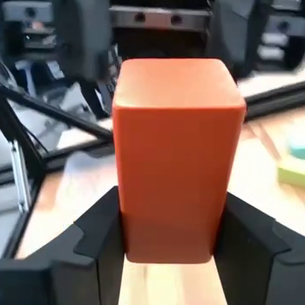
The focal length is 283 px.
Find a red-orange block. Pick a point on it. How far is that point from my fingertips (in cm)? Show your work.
Where the fingertips would meet: pixel (169, 197), depth ≈ 10.9 cm
Red-orange block: pixel (178, 142), depth ≈ 7.1 cm
Ahead = object depth − fingertip depth = 7.1 − 10.9 = -3.8 cm
Right of the fingertips ≈ -0.1 cm
Down from the fingertips ≈ -2.0 cm
Total distance = √(ahead² + right² + down²) = √((-3.8)² + (-0.1)² + (-2.0)²) = 4.3 cm
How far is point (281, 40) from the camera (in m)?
0.175
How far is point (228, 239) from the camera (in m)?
0.080
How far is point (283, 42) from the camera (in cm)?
17.5
